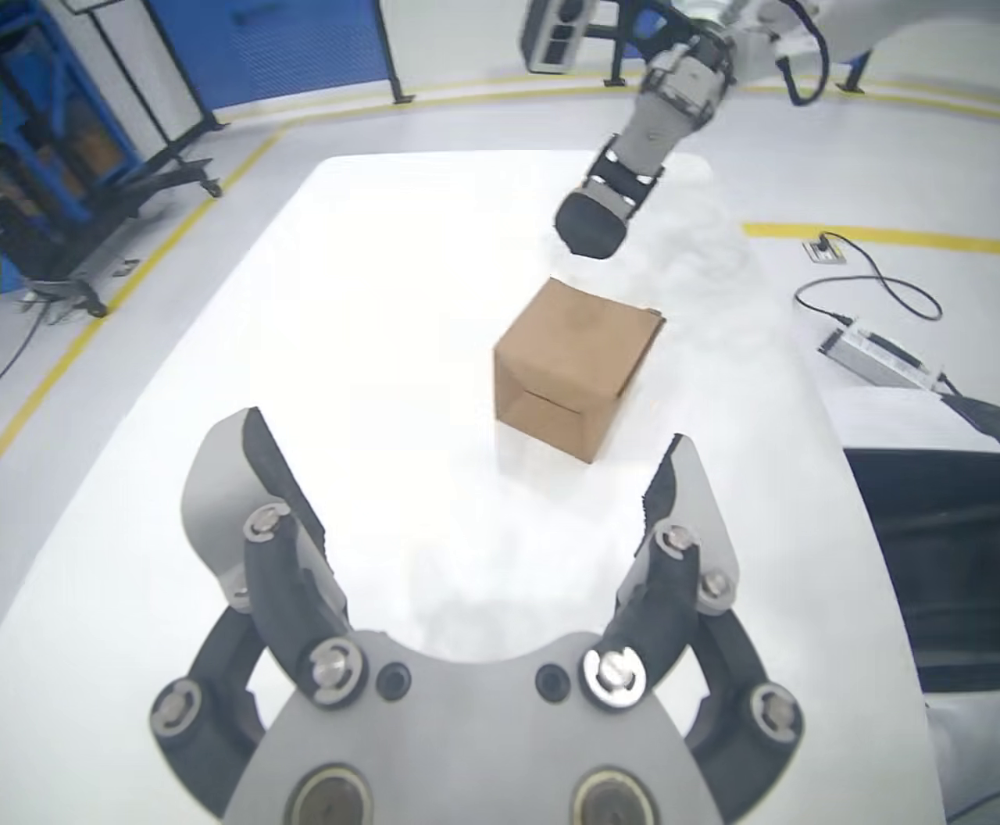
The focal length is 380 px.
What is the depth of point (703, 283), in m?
0.37
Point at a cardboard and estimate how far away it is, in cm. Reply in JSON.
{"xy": [571, 353], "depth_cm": 22.6}
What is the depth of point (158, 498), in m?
0.27
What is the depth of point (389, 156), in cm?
58.0
